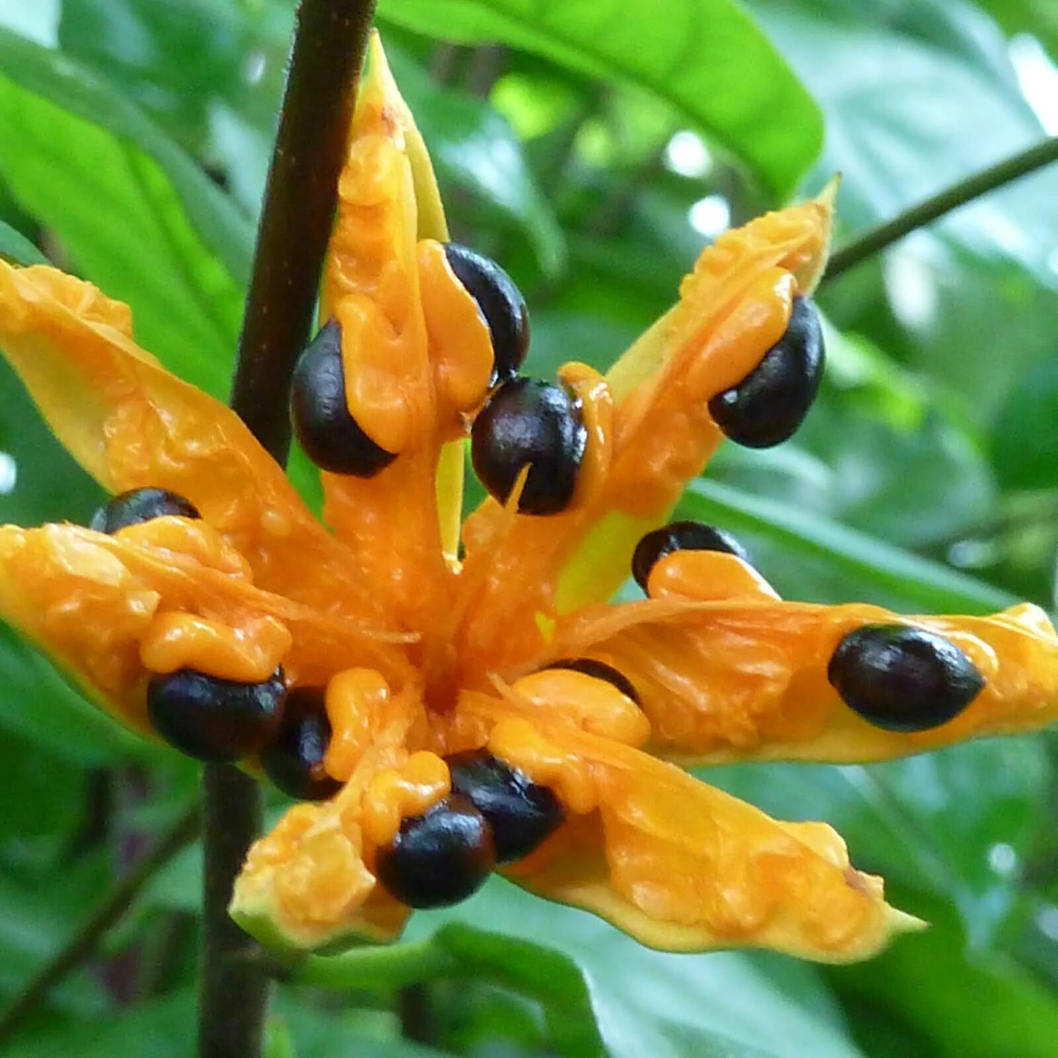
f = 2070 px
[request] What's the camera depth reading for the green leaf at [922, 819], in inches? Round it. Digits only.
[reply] 7
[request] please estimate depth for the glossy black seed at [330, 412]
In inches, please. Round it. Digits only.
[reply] 4
